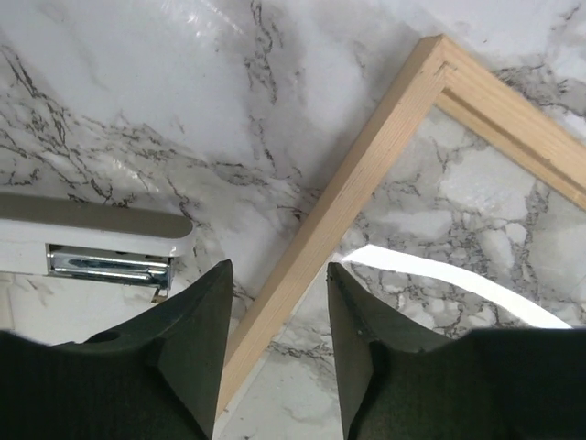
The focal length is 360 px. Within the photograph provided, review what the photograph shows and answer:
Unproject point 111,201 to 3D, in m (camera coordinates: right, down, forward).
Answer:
(-0.091, -0.011, 0.176)

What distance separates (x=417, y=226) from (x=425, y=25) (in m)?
0.100

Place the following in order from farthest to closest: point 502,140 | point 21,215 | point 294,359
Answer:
point 294,359, point 502,140, point 21,215

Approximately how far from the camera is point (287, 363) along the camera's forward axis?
0.231 m

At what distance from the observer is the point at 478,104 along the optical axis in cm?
15.8

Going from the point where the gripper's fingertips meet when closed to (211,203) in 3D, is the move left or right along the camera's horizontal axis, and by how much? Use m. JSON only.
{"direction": "left", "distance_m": 0.036}

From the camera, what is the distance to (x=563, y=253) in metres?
0.220

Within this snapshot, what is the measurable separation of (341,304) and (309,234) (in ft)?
0.260

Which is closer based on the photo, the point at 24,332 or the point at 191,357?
the point at 191,357

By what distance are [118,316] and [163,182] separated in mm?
86

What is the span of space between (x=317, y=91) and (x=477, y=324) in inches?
7.21

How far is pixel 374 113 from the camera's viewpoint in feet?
0.563

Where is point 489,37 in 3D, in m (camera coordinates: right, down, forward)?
(0.089, -0.086, 0.164)

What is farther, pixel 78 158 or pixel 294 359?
pixel 294 359

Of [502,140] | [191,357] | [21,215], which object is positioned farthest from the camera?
[502,140]

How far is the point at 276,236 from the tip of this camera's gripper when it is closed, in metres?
0.046

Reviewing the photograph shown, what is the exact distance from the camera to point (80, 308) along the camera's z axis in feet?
0.651

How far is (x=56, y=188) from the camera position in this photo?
17.0 centimetres

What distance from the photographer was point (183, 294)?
106 mm

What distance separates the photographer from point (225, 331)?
131 millimetres

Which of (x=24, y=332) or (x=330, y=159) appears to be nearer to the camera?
(x=330, y=159)

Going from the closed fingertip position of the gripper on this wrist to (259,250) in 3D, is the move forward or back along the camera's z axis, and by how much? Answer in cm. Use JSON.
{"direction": "forward", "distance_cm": 4.7}

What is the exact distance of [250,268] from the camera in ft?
0.655

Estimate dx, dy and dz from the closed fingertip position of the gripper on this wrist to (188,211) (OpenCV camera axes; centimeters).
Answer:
(-4.8, -2.6, 3.3)

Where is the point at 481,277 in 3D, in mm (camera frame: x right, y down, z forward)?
(114, 33, 220)

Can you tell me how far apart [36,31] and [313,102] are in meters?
0.118

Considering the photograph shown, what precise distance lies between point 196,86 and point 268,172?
0.168ft
